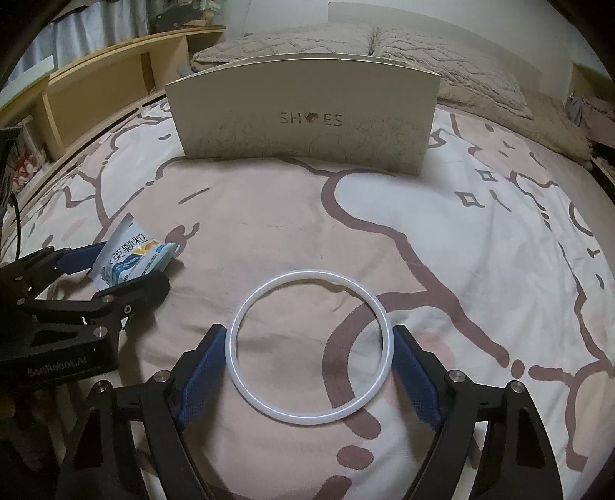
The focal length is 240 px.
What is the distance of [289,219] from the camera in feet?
0.562

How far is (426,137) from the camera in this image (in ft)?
0.621

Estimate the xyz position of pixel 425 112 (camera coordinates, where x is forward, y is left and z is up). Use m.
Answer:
(0.169, -0.109, 0.142)

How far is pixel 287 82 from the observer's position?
17.7 centimetres

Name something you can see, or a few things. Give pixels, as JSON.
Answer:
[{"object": "white ring", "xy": [309, 348]}]

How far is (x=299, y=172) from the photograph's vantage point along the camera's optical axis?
0.216 meters

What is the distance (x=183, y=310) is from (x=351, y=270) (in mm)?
102

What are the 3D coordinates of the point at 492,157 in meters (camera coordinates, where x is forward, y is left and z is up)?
(0.272, -0.298, 0.174)

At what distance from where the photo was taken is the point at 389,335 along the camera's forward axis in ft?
0.358

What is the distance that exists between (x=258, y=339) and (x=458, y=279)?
0.128 m

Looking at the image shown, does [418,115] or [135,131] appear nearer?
[418,115]

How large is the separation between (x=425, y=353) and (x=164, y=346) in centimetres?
12.9

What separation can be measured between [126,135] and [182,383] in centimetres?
53.8

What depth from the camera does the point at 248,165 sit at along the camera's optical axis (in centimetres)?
23.4

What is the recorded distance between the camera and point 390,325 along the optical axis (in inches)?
4.47

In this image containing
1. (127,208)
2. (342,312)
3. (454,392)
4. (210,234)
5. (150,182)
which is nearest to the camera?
(454,392)

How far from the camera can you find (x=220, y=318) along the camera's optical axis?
4.70 inches

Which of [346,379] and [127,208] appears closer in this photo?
[346,379]
